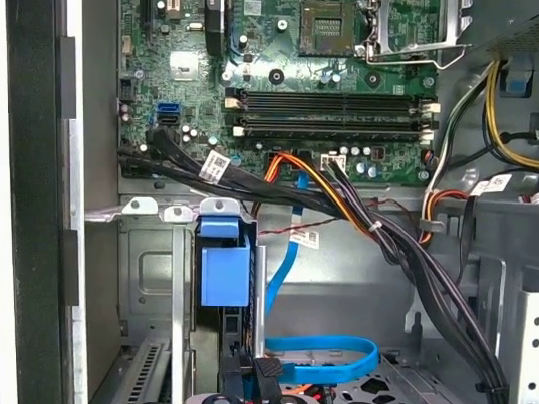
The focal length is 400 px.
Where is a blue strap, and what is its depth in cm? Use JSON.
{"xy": [279, 277], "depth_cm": 27.1}
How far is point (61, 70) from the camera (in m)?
0.156
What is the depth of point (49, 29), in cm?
15.1
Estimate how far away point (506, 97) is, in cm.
32.1
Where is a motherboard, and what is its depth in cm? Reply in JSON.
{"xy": [250, 66], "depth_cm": 30.7}
